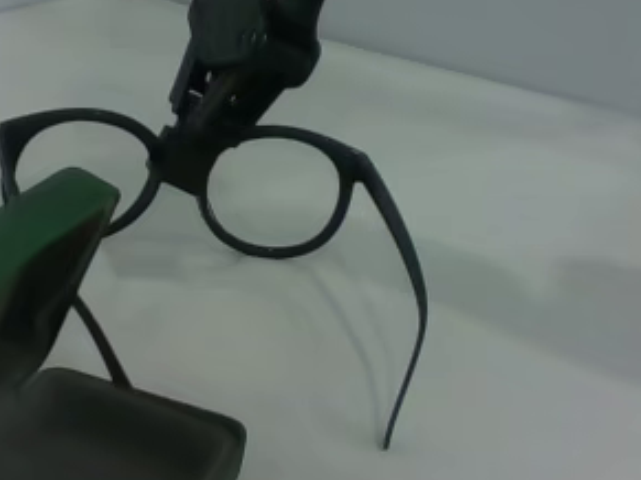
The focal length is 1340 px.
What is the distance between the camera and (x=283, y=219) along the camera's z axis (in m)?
0.59

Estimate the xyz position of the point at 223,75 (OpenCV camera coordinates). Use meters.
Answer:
(-0.034, -0.058, 0.470)

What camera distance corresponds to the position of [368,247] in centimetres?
57.3

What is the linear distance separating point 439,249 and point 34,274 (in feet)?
0.94

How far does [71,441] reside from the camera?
369mm

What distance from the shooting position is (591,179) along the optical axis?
2.375 ft

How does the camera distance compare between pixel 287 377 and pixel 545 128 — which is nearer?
pixel 287 377

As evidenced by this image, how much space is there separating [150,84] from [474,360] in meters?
0.32

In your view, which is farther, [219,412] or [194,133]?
[194,133]

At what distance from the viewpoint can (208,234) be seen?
55.4cm

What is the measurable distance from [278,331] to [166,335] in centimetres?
4.3

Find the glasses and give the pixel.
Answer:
[274,190]

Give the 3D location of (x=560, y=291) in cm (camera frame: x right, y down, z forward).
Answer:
(9.8, 2.1, 56.4)

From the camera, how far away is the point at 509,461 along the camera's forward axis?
0.42m

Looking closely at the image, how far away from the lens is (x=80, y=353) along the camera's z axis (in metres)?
0.44

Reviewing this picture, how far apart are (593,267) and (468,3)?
0.33 metres

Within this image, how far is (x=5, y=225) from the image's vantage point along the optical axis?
31.3 centimetres
